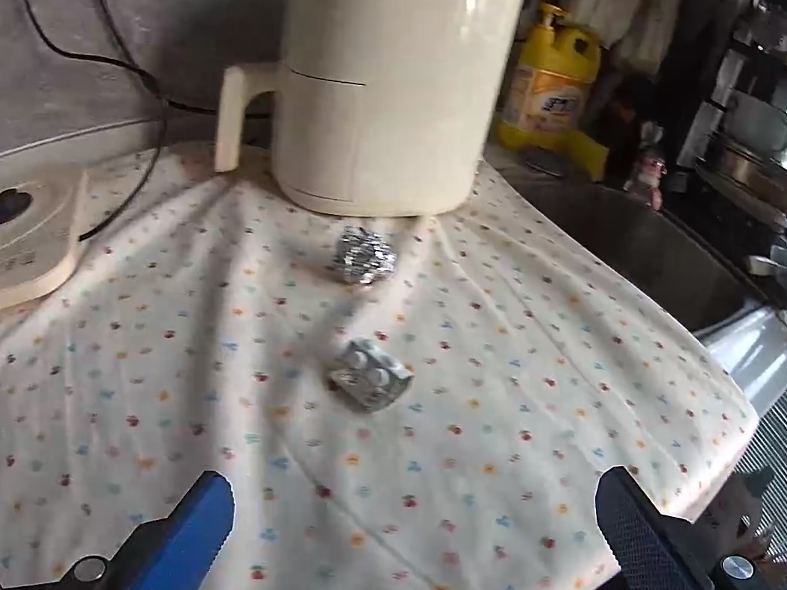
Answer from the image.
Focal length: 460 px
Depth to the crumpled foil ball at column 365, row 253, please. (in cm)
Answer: I'd estimate 32.6 cm.
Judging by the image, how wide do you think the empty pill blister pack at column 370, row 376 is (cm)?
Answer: Probably around 4.5 cm.
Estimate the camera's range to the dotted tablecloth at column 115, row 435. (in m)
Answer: It's 0.220 m away.
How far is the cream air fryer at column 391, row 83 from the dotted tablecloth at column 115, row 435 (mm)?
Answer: Straight line: 319 mm.
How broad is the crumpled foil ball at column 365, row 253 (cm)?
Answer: Around 4.5 cm, I'd say.
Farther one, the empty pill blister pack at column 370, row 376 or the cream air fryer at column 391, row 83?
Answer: That would be the cream air fryer.
